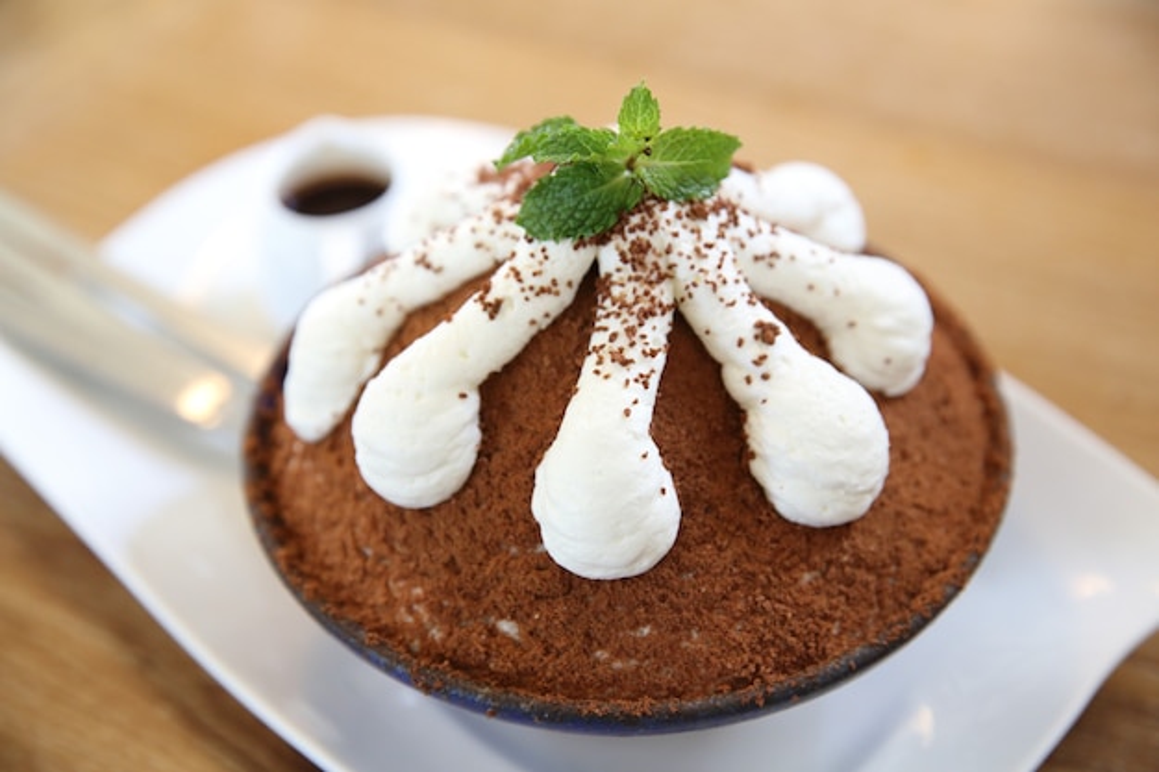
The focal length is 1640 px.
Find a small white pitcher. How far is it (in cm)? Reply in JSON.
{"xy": [321, 211], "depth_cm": 44.9}
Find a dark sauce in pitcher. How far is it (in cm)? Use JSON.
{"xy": [334, 195], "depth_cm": 45.4}
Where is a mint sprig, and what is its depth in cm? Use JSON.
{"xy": [615, 167], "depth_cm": 30.8}
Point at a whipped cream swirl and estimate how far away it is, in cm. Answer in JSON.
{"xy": [624, 358], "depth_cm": 29.7}
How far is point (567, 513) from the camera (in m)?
0.291
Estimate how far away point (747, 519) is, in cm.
30.6
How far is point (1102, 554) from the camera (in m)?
0.364
